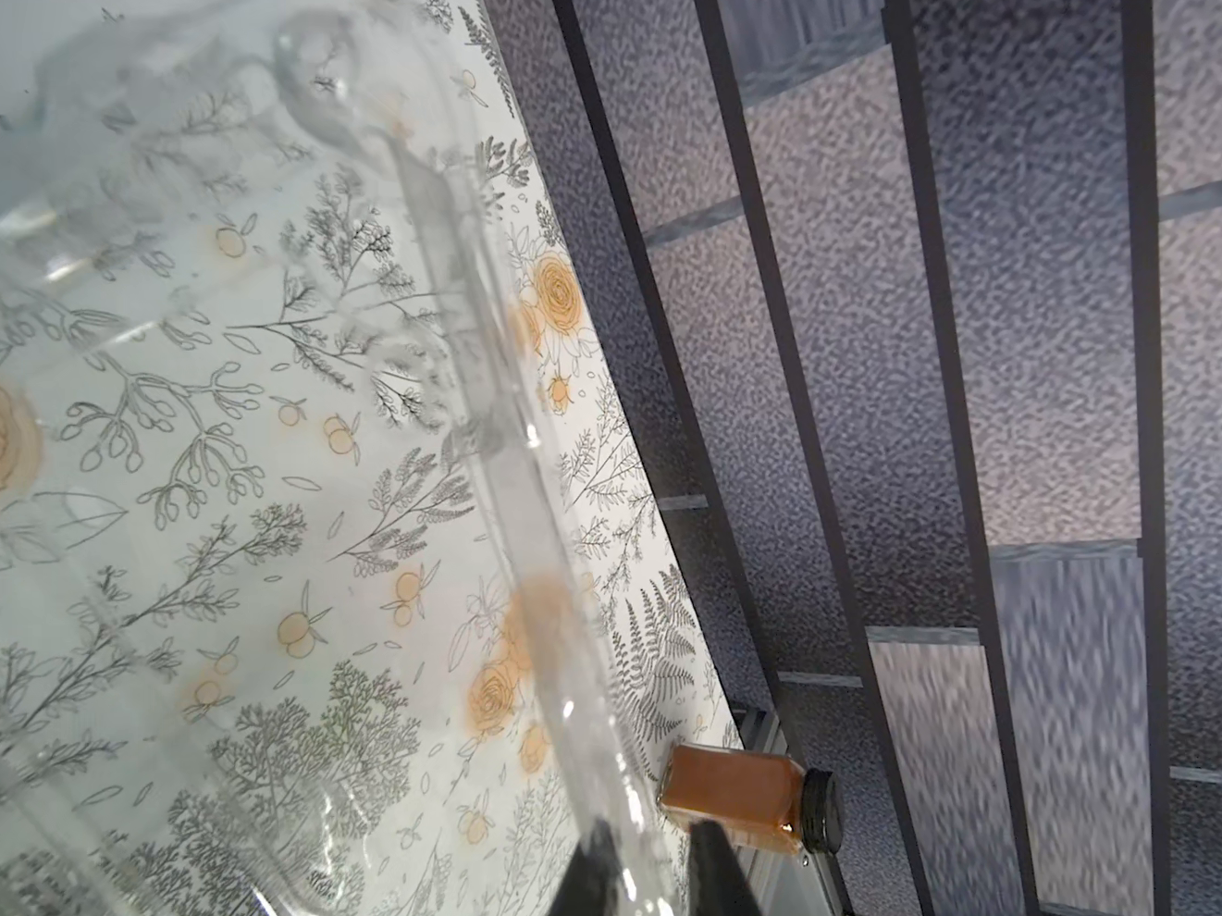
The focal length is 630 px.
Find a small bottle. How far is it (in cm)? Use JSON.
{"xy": [772, 801], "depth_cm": 36.2}
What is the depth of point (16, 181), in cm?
16.4
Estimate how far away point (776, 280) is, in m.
0.388
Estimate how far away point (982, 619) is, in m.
0.436
